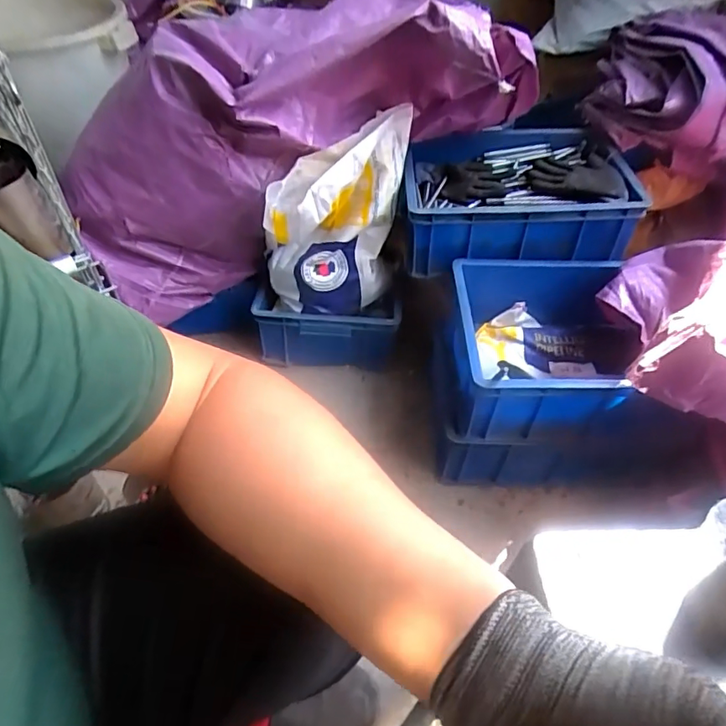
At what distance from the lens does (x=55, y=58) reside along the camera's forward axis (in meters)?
1.165

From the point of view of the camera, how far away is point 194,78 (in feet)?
2.528

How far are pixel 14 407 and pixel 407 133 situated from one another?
831 mm

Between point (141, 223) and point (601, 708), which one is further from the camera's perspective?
point (141, 223)

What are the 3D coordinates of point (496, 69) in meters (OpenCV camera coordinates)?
(0.198, -0.436, 0.774)

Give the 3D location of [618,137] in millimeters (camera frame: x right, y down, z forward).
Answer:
(481, -425, 982)

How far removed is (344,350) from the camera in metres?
1.103

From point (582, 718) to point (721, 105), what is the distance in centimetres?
100.6

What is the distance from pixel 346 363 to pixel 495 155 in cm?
53.2

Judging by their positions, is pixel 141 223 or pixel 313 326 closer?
pixel 141 223

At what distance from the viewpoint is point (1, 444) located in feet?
0.785

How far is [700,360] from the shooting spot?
0.585 m

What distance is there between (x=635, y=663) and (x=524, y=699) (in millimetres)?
45

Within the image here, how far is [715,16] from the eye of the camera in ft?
3.526

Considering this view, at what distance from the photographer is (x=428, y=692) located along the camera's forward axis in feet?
0.796

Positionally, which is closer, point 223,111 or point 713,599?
point 713,599

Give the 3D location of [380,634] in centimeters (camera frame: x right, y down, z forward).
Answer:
(0.8, 13.2, 25.4)

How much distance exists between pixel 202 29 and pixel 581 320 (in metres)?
0.811

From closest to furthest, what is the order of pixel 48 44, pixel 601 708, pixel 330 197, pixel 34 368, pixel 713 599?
pixel 601 708, pixel 34 368, pixel 713 599, pixel 330 197, pixel 48 44

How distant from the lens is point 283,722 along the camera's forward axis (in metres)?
0.635

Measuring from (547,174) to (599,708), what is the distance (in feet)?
3.180

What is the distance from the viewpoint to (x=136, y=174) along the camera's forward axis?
2.855 ft

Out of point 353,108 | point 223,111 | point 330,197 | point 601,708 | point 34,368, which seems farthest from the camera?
point 353,108
